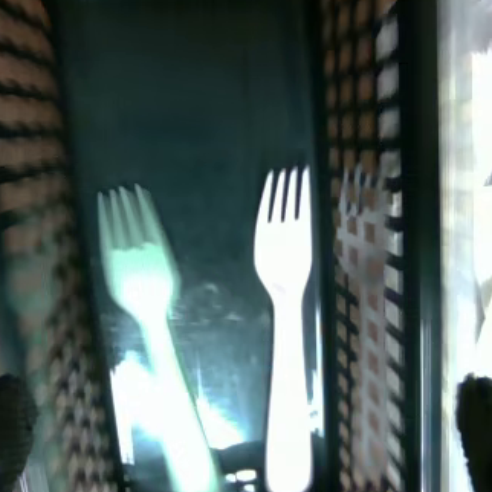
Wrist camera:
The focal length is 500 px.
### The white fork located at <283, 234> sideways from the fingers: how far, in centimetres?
Right by 1.9 cm

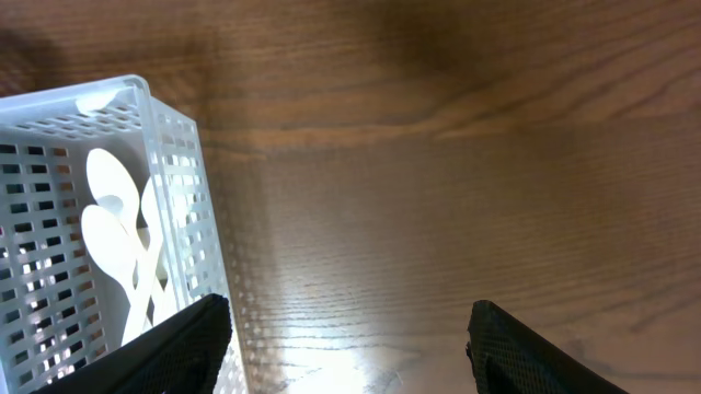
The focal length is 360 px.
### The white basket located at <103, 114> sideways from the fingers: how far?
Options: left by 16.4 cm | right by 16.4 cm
left by 16.4 cm

